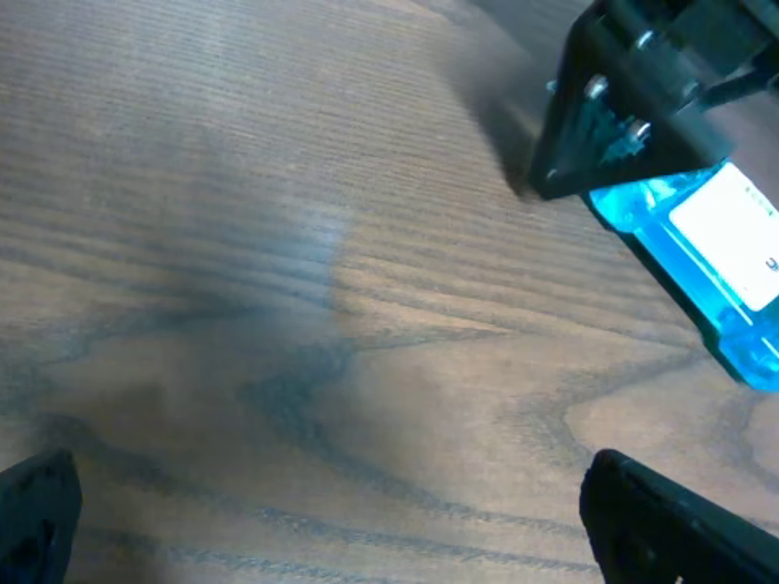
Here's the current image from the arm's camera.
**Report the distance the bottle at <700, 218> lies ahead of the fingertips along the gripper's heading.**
15.4 cm

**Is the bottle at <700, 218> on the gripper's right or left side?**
Right

